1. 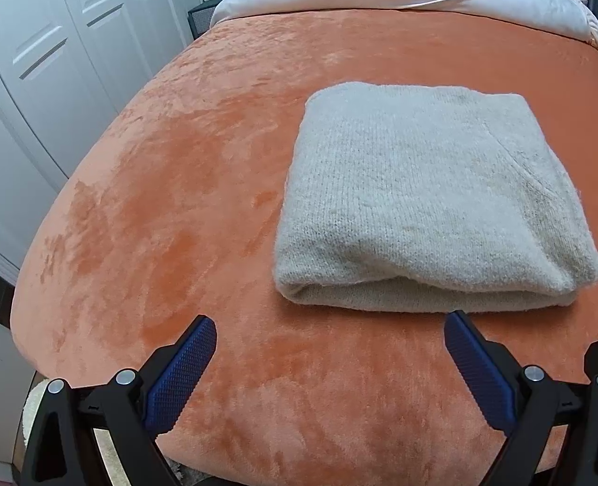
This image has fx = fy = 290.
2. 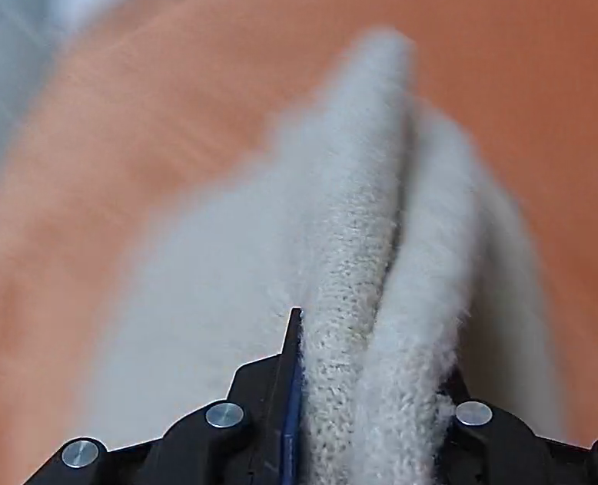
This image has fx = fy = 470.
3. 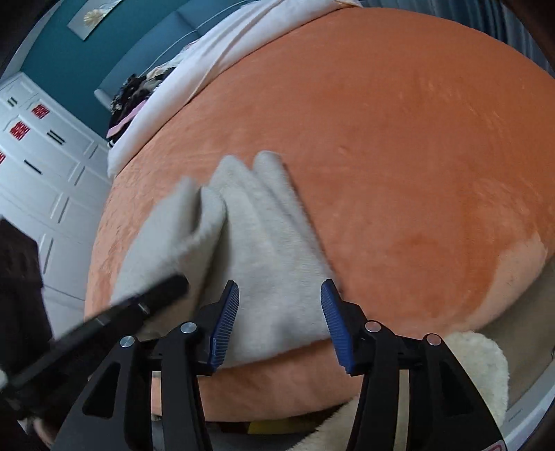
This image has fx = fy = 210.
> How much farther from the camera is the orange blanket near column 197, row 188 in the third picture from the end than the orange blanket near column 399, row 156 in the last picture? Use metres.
0.105 m
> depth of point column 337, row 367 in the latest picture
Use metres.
0.141 m
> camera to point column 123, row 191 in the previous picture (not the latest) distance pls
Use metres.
0.482 m
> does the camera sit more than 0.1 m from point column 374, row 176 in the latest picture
yes
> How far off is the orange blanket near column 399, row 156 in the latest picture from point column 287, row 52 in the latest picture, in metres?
0.610 m
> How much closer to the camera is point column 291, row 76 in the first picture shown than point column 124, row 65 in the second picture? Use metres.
0.299 m
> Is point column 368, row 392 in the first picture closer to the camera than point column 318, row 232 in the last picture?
yes
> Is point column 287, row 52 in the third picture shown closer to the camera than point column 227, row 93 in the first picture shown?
no
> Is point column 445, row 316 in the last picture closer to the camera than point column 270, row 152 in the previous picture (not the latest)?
yes
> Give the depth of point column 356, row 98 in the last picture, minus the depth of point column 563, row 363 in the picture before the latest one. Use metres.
0.062 m
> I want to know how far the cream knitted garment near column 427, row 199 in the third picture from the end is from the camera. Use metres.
0.172 m
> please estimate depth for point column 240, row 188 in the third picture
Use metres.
0.254 m
